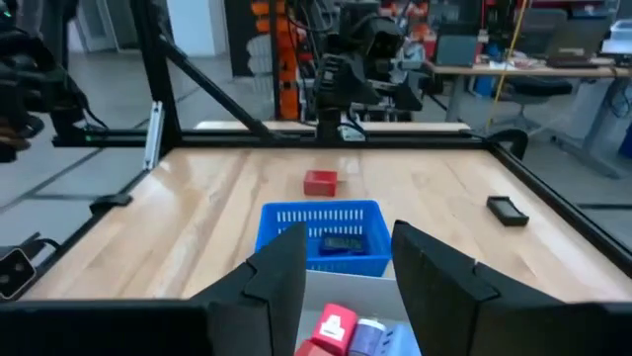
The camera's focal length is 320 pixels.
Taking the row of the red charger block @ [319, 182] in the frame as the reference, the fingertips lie below it.
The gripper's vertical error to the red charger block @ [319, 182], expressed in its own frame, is 0.13 m down.
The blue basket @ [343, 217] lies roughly 0.32 m from the fingertips.
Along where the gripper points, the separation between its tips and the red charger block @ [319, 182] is 0.40 m.
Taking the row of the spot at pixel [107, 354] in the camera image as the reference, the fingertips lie above it.
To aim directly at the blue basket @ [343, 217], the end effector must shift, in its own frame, down.
